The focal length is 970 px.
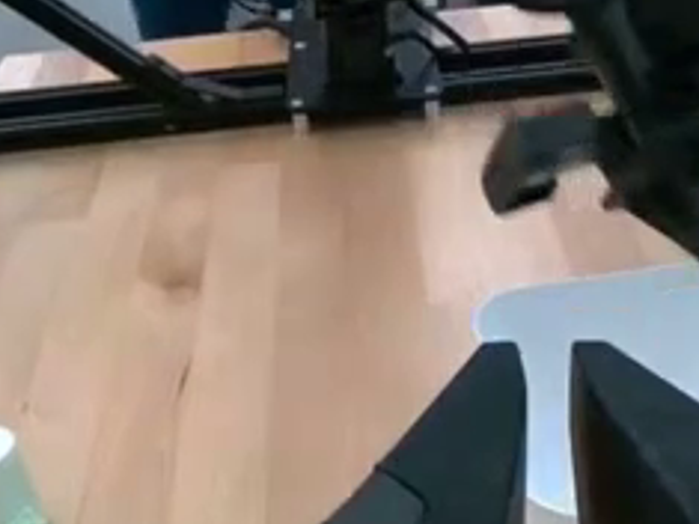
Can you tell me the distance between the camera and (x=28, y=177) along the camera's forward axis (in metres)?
0.772

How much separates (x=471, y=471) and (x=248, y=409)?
479mm

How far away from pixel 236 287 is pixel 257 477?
159mm

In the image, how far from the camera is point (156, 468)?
518mm

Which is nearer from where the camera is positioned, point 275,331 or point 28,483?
point 28,483

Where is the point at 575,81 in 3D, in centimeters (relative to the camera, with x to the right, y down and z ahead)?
(18.9, -15.0, 78.2)

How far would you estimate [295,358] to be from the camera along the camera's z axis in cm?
57.0

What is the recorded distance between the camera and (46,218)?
2.371 ft

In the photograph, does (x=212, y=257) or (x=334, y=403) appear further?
(x=212, y=257)

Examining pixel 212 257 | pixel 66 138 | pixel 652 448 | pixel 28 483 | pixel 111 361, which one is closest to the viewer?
pixel 652 448

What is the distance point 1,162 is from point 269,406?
379 mm

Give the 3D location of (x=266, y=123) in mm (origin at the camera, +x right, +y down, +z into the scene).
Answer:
(-65, -113, 796)

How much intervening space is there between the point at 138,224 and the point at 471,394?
632 mm

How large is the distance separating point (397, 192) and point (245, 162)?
130mm

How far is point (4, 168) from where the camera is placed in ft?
2.590

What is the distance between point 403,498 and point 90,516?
461 millimetres

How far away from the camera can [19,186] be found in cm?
76.6

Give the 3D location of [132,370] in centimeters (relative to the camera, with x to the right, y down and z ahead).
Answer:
(-12.3, 6.2, 58.2)

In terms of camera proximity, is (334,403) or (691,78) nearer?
(691,78)

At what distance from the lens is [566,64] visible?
79.2 centimetres

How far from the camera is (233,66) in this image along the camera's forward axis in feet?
2.740

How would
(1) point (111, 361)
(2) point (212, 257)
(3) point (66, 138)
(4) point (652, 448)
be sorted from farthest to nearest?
(3) point (66, 138), (2) point (212, 257), (1) point (111, 361), (4) point (652, 448)

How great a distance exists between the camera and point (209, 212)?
70.4 cm
